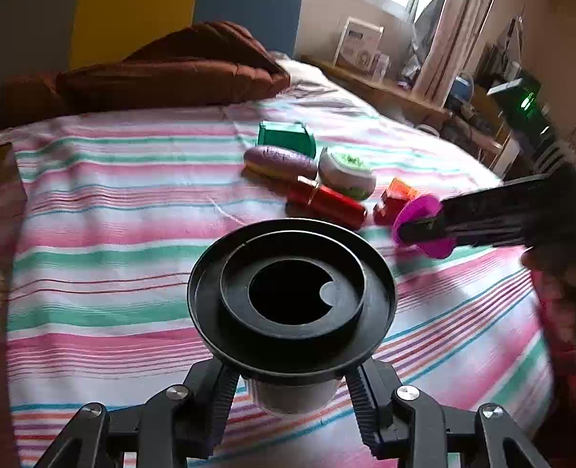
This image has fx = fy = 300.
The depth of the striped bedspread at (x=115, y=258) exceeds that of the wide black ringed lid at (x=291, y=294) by 6.4 cm.
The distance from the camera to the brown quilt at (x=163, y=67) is 35.0 cm.
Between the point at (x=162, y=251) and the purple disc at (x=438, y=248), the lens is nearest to the point at (x=162, y=251).
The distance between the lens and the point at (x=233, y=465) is 9.6 cm.
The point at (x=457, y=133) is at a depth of 151.9 cm.
